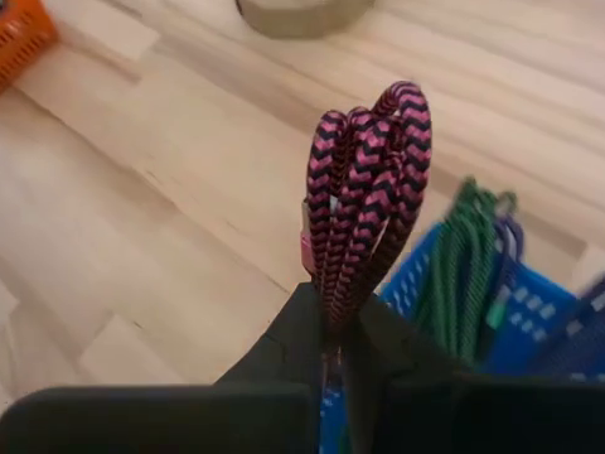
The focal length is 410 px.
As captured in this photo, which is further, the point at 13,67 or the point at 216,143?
the point at 13,67

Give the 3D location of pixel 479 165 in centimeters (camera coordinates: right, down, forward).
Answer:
(12.8, -4.4, 30.0)

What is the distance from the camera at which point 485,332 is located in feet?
0.62

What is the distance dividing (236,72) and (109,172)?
14.7 cm

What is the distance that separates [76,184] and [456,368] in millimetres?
377

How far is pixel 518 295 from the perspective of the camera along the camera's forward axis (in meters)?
0.20

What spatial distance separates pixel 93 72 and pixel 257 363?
17.60 inches

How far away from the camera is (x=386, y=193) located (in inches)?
3.07

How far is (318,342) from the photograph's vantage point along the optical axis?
7.2 cm

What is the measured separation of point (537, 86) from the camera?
1.045 feet

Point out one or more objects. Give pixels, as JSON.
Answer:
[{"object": "pink cable", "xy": [366, 189]}]

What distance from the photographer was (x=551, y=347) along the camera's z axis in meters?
0.19

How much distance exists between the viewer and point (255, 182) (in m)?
0.33

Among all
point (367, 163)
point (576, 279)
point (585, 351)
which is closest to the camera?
point (367, 163)

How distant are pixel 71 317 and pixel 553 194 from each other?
361 millimetres

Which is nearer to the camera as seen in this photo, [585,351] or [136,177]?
[585,351]

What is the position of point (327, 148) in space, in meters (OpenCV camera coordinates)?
(0.005, -0.016, 0.086)

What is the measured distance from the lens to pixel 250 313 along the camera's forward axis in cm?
28.4
